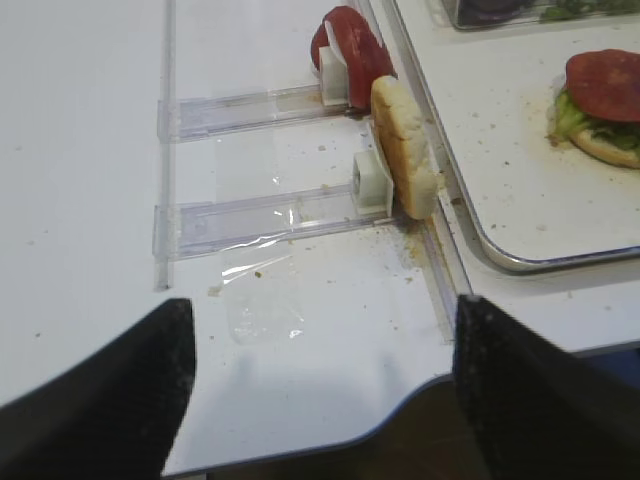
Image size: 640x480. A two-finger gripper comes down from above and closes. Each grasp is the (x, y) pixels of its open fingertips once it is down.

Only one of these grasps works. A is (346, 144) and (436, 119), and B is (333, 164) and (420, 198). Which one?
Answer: A

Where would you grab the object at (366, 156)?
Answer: [[358, 127], [442, 157]]

